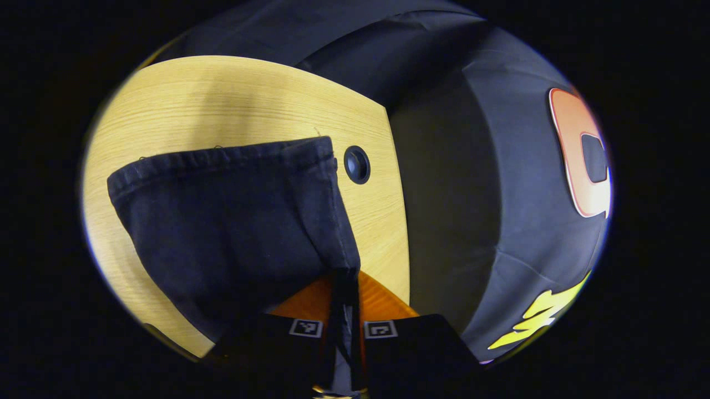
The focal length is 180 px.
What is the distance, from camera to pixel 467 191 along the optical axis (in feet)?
0.781

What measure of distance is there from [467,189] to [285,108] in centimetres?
27.3

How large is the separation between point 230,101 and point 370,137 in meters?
0.209

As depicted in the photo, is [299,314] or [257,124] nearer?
[299,314]

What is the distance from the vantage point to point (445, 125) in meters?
0.239

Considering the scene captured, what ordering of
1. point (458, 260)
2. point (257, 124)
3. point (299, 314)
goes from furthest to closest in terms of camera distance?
point (458, 260)
point (257, 124)
point (299, 314)

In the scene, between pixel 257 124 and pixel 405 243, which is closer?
pixel 257 124

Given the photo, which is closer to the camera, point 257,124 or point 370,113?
point 257,124

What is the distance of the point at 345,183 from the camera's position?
20.3cm

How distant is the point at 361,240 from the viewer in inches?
8.68

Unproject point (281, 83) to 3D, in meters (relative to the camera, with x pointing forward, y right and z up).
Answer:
(0.129, -0.074, 0.137)

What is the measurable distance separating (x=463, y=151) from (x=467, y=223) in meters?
0.131

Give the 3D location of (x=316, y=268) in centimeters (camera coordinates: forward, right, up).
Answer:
(14.5, -3.4, -6.6)

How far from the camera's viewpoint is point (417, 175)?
30.8cm

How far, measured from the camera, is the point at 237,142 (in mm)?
104

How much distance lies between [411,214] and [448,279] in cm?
17.2

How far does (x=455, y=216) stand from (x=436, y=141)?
0.148 meters

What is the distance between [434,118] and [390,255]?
27.8 cm

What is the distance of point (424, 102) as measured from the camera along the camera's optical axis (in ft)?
0.840

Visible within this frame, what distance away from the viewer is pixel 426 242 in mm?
315

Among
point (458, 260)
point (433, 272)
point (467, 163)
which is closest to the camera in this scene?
point (467, 163)

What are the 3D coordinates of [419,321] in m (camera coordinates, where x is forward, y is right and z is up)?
(0.061, 0.030, -0.063)

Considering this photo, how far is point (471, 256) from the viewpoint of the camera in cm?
24.5
